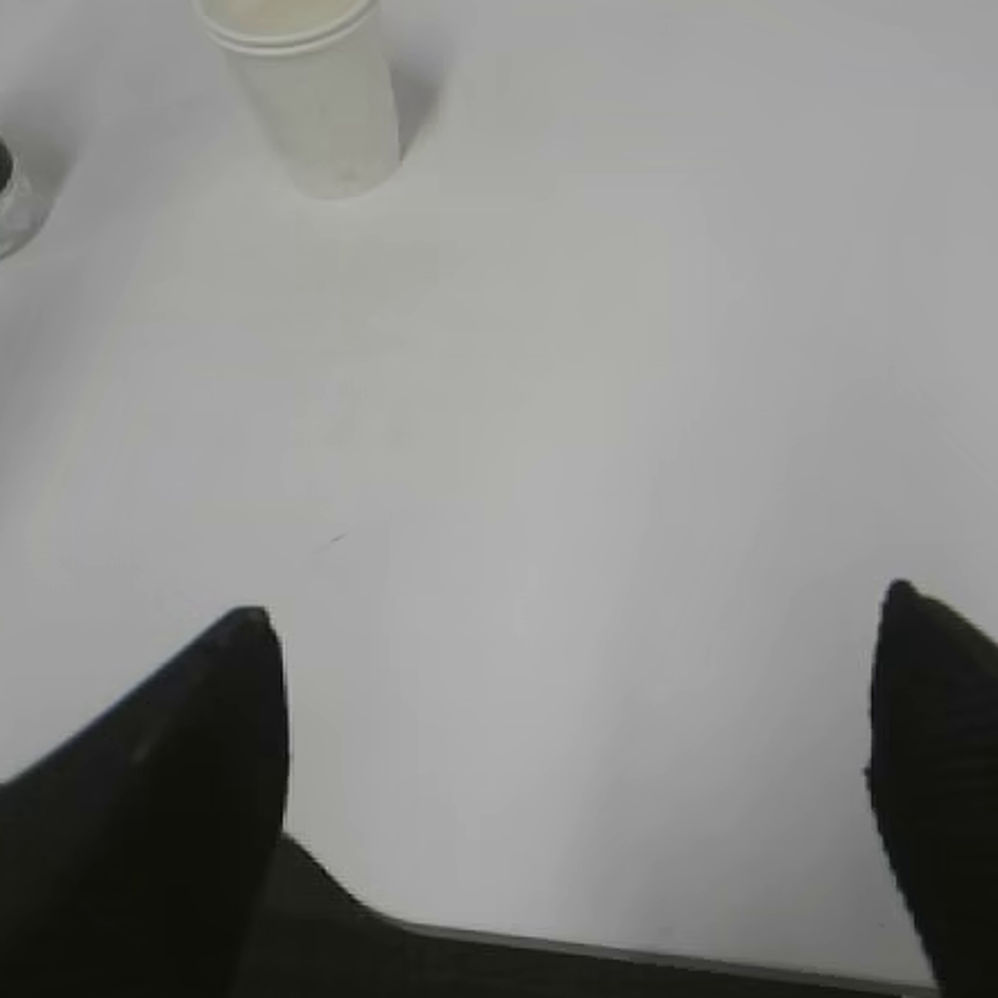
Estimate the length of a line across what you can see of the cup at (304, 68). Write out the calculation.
Actual span ≈ 5.2 cm
Opposite edges: (238, 77), (386, 59)
Span in pixels = √((386 - 238)² + (77 - 59)²) = 149 px
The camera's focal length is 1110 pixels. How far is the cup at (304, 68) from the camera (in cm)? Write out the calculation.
Depth = focal length × actual span / span in pixels = 1110 × 5.2 / 149 = 38.7 cm
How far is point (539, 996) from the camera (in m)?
0.29
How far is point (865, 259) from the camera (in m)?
0.41
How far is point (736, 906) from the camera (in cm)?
30.4
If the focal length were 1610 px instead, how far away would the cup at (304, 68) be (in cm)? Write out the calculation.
Depth = focal length × actual span / span in pixels = 1610 × 5.2 / 149 = 56.2 cm
